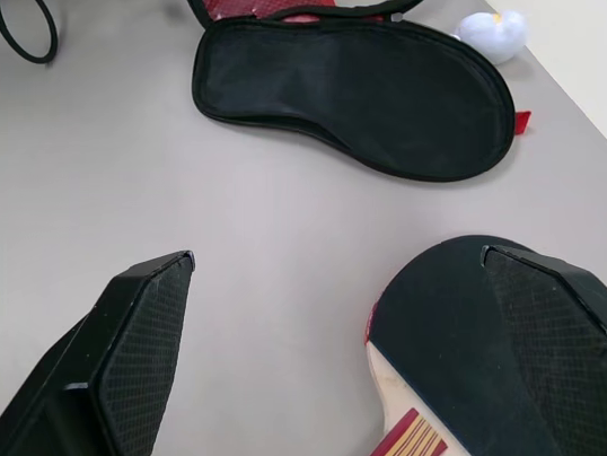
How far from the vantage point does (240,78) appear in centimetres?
36.0

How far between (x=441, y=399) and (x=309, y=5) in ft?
1.108

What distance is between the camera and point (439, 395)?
9.97 inches

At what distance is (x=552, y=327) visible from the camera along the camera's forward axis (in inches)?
3.11

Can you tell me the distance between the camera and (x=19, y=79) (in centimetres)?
32.4

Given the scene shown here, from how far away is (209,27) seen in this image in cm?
37.2

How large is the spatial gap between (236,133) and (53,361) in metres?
0.290

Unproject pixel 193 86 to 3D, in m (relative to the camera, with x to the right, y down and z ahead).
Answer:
(-0.086, -0.111, 0.346)

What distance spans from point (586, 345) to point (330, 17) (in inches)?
15.35

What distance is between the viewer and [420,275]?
28.6 centimetres

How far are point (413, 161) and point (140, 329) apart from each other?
0.299 m

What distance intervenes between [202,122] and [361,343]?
19.9 cm

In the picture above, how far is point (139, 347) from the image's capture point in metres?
0.071

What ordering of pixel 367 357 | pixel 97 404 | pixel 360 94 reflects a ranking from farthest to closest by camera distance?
1. pixel 360 94
2. pixel 367 357
3. pixel 97 404

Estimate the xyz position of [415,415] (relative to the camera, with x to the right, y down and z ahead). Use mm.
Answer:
(62, 105, 249)

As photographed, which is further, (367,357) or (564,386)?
(367,357)

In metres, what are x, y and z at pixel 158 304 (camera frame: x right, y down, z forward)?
(-0.027, 0.014, 0.081)

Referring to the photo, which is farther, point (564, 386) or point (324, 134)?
point (324, 134)

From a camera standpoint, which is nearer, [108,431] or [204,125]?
[108,431]

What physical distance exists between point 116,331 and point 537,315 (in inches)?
2.92

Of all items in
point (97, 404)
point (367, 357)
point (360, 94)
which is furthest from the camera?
point (360, 94)

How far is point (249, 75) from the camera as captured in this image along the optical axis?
1.191 ft

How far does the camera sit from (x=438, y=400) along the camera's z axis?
252 mm
